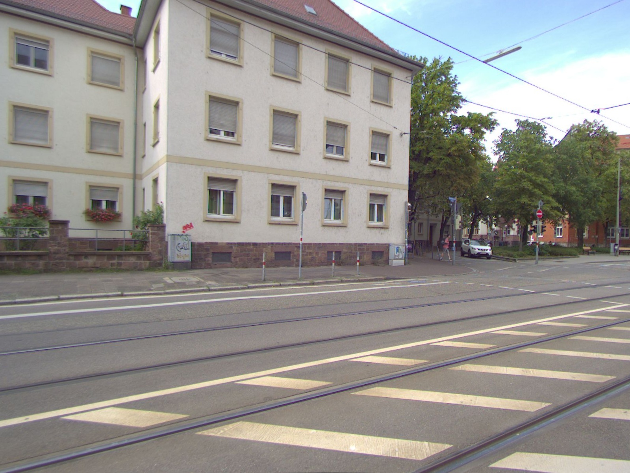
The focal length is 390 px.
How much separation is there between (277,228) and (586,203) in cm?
4054

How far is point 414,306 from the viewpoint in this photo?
315 inches

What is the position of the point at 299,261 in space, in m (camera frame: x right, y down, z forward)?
(-0.57, 0.86, 13.95)

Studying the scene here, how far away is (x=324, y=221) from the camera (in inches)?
707

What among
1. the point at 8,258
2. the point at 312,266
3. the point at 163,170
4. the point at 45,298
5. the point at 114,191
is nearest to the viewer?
the point at 45,298

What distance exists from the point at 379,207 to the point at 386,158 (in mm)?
2487

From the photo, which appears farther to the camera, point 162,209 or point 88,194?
point 88,194

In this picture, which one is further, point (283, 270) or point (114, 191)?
point (114, 191)

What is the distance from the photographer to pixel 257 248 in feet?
53.3

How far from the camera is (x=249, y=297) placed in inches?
350

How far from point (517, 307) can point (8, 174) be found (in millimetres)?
19647

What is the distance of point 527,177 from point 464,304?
3007 cm

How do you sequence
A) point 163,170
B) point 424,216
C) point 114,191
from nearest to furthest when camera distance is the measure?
point 163,170 → point 114,191 → point 424,216

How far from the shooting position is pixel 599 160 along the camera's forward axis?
4709 centimetres

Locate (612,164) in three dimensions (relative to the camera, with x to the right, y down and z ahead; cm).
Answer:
(3476, -803, 4400)

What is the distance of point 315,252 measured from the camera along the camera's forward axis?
694 inches

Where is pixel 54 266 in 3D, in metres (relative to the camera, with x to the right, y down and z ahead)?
(-8.24, 0.91, 12.67)

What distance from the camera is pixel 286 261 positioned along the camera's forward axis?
17000 mm

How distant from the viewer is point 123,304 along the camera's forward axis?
7.75m

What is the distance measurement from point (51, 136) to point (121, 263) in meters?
8.08

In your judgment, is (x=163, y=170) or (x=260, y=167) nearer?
(x=163, y=170)

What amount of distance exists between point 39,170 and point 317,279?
13253 mm

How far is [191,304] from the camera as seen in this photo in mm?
7822
